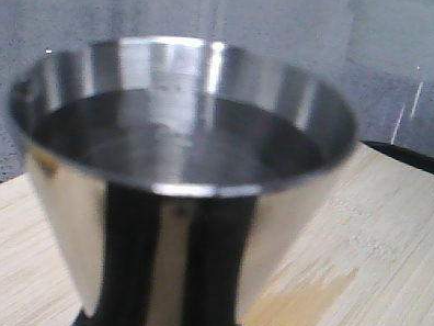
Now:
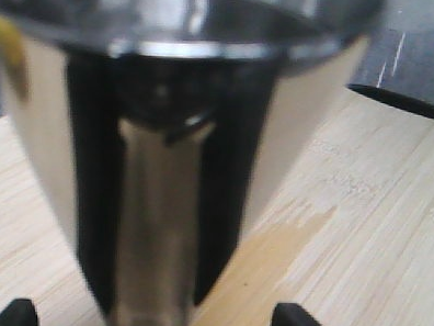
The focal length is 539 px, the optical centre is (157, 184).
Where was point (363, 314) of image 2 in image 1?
out of view
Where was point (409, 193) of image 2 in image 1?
[430, 257]
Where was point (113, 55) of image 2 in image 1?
moved
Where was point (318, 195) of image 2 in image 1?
[341, 256]
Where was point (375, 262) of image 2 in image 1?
out of view
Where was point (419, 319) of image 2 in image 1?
out of view
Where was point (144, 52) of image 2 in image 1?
moved
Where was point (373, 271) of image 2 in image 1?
out of view
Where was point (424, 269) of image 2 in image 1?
out of view
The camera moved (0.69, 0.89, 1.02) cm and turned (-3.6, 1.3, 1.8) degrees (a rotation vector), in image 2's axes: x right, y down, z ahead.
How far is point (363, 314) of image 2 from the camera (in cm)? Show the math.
In image 1: out of view, so can't triangulate
Estimated depth ≈ 17.1 cm
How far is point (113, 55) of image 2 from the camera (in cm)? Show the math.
In image 1: it moved, so can't triangulate
Estimated depth ≈ 7.1 cm
